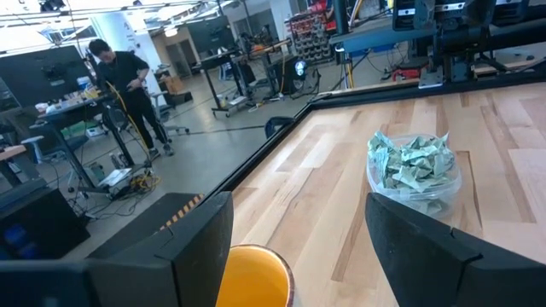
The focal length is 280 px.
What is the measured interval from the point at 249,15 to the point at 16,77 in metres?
2.98

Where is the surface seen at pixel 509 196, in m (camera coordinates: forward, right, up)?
(0.276, 0.237, -0.040)

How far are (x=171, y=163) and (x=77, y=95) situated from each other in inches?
43.63

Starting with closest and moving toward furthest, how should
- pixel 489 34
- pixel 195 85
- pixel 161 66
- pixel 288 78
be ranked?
1. pixel 489 34
2. pixel 288 78
3. pixel 161 66
4. pixel 195 85

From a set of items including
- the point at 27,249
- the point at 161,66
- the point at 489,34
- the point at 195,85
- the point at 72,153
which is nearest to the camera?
the point at 489,34

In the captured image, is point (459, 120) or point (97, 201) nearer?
point (459, 120)

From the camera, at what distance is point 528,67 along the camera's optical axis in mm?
531

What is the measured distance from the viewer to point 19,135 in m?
2.61

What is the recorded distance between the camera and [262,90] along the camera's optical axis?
169.21 inches

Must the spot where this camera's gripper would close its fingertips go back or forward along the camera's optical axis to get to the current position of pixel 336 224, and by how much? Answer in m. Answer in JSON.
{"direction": "forward", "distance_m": 0.209}

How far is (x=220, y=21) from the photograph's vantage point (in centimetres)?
391.7

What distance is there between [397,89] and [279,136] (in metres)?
0.31

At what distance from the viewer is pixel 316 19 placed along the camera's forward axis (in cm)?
355.9

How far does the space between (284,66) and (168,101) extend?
2074mm

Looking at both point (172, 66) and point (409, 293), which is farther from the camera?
point (172, 66)

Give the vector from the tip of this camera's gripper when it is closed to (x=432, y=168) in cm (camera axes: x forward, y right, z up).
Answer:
(17.6, 15.3, 0.8)

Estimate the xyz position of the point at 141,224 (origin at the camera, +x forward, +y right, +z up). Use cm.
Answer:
(216.2, -105.7, -53.0)

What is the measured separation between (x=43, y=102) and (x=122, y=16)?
2506 mm

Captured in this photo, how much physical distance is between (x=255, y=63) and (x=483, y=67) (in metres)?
3.98

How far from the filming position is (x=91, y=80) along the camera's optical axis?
2.77 meters

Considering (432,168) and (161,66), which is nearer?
(432,168)

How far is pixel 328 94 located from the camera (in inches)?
29.56

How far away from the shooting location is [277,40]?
4.26m

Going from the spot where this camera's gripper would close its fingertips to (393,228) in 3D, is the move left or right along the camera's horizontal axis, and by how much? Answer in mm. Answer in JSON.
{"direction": "right", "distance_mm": 27}

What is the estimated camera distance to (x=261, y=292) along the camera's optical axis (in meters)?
0.20

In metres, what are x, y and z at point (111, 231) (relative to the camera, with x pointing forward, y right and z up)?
(2.213, -1.325, -0.599)

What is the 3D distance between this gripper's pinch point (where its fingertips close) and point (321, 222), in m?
0.23
